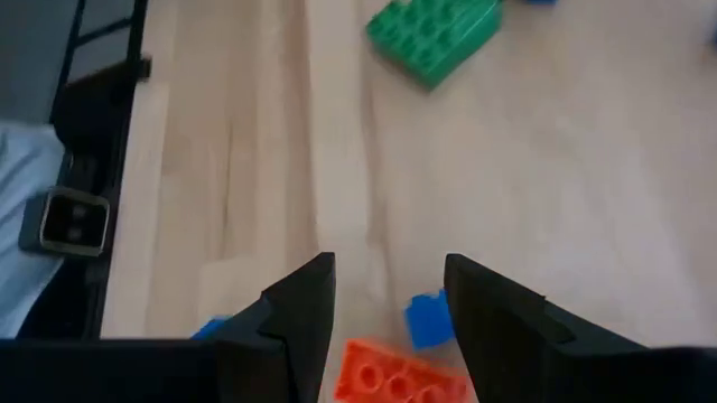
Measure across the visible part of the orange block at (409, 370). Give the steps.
True span ~ 5.2 cm
Opposite edges: (341, 370), (454, 370)
Span in the image = 454 - 341 = 113 px
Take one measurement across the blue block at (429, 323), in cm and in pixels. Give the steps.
True span ~ 2.4 cm
Opposite edges: (422, 295), (435, 346)
Span in the image = sqrt((435 - 422)**2 + (346 - 295)**2) = 53 px
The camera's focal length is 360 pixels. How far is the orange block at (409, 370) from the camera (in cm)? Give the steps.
Depth = focal length * true span / span in the image = 360 * 5.2 / 113 = 16.6 cm
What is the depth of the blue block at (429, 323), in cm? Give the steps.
Depth = focal length * true span / span in the image = 360 * 2.4 / 53 = 16.3 cm
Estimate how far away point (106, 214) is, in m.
0.293
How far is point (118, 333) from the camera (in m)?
0.273
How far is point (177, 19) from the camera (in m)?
0.353
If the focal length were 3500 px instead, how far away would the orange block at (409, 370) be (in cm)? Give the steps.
Depth = focal length * true span / span in the image = 3500 * 5.2 / 113 = 161.1 cm
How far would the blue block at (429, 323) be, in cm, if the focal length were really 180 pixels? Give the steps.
Depth = focal length * true span / span in the image = 180 * 2.4 / 53 = 8.2 cm
